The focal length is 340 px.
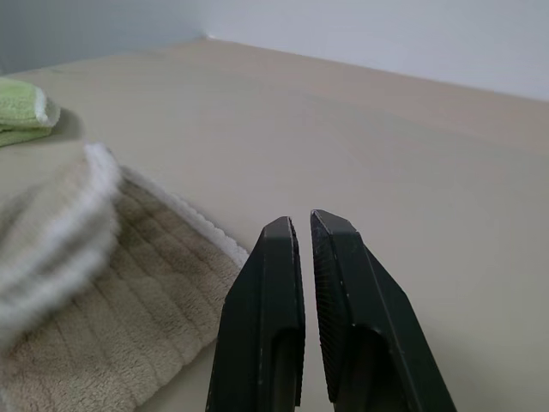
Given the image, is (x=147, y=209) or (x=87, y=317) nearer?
(x=87, y=317)

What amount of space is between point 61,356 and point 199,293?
0.060 meters

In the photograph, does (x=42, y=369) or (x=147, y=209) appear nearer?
(x=42, y=369)

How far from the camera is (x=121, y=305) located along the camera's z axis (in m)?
0.154

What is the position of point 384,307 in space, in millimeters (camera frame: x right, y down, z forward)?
(21, 19, 62)

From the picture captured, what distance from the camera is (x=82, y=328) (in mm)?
144

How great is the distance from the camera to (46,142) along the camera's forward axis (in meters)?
0.371

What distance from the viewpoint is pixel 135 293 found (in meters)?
0.159

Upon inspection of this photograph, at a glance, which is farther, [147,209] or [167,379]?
[147,209]

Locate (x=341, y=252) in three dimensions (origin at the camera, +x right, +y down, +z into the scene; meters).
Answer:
(0.015, 0.010, 0.071)

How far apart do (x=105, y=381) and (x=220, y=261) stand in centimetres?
7.0

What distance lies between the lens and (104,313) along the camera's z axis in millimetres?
150

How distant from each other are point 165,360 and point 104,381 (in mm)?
24

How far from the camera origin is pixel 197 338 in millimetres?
148

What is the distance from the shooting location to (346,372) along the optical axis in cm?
6.4

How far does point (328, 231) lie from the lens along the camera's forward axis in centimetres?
7.9

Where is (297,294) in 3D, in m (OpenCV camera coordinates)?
(0.005, 0.017, 0.064)

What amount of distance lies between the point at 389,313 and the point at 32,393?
14.2cm

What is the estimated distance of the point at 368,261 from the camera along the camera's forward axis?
0.229ft

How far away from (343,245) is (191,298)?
0.105 meters
